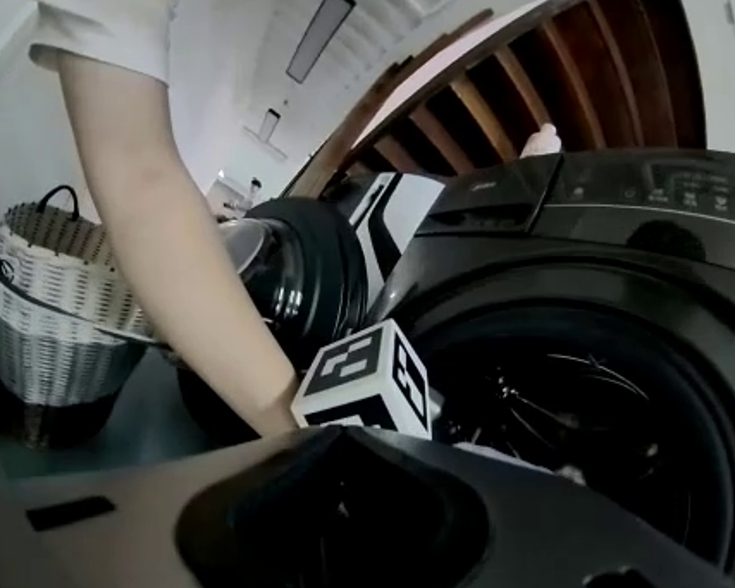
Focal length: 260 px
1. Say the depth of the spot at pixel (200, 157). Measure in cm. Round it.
Around 295 cm
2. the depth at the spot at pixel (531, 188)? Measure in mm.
Around 256 mm
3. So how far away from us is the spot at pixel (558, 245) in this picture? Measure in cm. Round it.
Around 20 cm
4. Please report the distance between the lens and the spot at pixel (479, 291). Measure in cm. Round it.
Around 26 cm
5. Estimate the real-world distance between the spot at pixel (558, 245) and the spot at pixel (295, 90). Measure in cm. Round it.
Around 368 cm
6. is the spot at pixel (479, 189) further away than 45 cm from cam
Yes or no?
No
